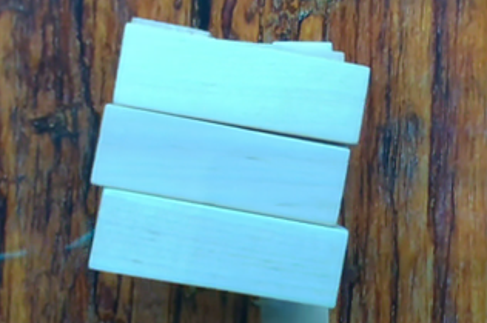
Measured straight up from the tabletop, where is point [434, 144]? 0.0 in
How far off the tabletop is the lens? 11.8 in
